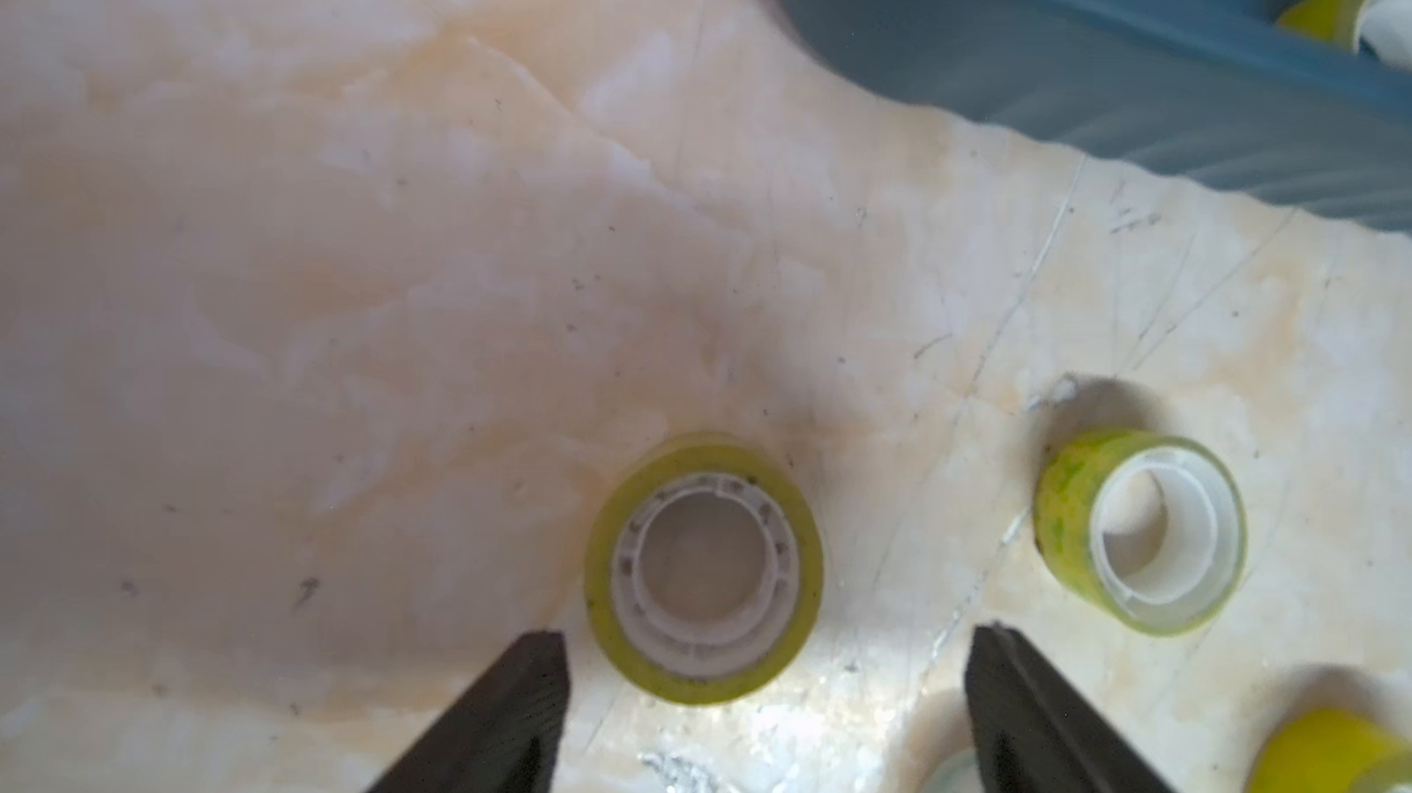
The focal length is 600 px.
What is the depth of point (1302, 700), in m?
0.150
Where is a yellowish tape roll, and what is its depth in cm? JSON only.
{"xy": [705, 560], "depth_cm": 12.8}
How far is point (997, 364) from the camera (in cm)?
14.2
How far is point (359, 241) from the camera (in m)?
0.121
